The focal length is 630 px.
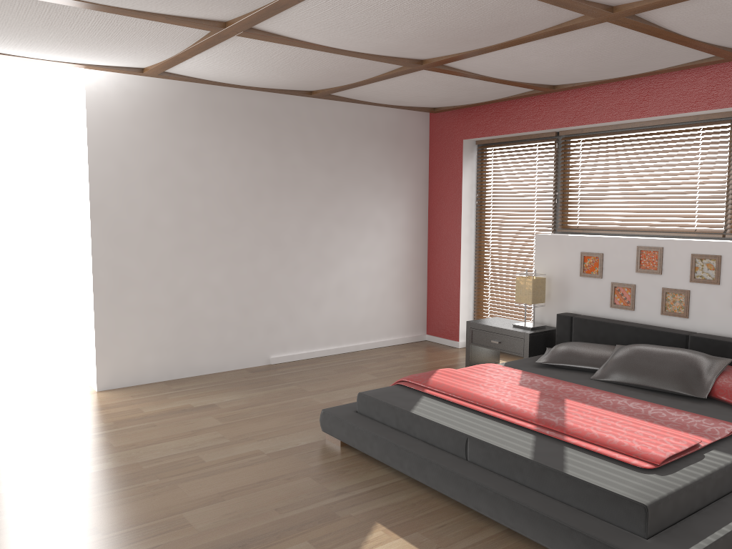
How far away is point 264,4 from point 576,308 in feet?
11.5

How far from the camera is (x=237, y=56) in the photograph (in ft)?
13.0

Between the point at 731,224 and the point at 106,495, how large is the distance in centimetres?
435

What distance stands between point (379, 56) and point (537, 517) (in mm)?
2831

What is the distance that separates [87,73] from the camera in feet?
15.3

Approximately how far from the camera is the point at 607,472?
2661 millimetres

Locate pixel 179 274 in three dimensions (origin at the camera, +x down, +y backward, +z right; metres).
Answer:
(0.00, -5.19, -1.53)

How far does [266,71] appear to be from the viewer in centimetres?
426

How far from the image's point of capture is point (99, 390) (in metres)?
4.89

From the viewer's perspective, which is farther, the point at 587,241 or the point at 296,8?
the point at 587,241

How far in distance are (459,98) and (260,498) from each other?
3.58 m

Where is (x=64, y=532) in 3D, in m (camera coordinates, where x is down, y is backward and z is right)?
(1.12, -2.75, -1.31)

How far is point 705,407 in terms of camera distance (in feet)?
11.6

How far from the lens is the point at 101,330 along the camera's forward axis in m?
4.87

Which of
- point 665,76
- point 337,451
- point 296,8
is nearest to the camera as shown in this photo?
point 296,8

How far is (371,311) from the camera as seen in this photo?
21.0 feet

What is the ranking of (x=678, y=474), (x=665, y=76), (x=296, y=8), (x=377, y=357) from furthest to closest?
(x=377, y=357)
(x=665, y=76)
(x=296, y=8)
(x=678, y=474)

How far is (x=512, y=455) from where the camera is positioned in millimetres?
2865

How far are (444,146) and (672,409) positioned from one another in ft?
12.6

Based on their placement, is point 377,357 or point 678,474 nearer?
point 678,474

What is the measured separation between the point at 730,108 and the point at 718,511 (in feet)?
9.56

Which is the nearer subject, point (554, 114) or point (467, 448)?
point (467, 448)

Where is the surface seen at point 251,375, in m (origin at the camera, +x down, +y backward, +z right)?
(0.86, -5.37, -0.97)
